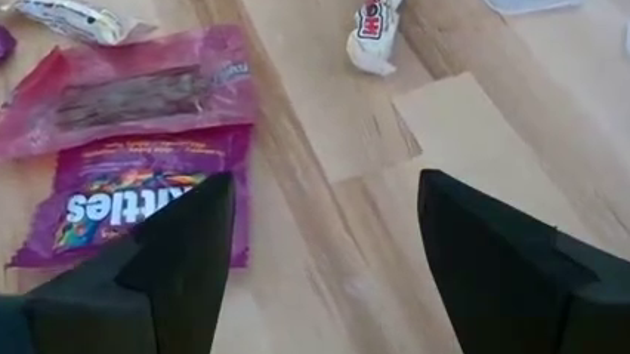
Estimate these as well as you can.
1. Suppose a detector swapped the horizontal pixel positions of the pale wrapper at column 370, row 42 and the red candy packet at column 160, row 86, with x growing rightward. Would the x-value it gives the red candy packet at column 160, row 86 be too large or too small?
too large
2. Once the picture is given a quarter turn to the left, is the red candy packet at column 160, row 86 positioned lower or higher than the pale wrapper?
lower
